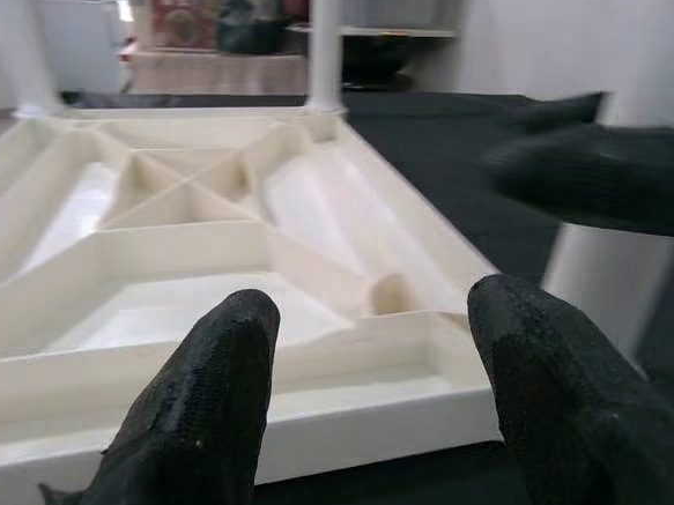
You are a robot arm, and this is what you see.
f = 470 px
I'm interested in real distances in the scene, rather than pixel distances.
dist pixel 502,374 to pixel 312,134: 51.2 centimetres
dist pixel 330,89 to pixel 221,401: 57.8 centimetres
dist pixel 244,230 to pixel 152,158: 16.6 centimetres
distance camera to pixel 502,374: 8.1 centimetres
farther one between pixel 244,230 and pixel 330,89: pixel 330,89
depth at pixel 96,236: 28.0 centimetres
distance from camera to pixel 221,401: 6.8 centimetres
